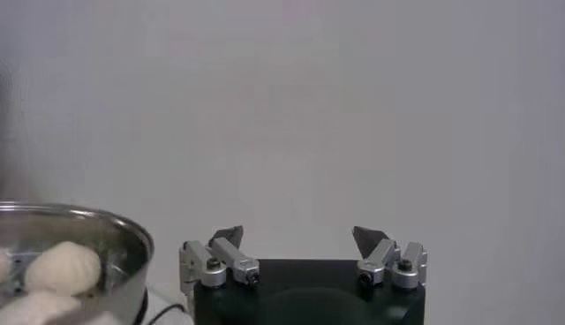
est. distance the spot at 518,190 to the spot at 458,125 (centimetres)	10
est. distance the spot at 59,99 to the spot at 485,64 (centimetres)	99
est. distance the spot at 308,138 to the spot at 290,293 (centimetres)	34
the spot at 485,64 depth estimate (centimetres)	35
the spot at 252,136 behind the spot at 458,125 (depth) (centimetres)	14
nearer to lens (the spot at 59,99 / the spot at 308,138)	spot at 308,138
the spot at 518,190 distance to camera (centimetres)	35
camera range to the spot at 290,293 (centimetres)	14
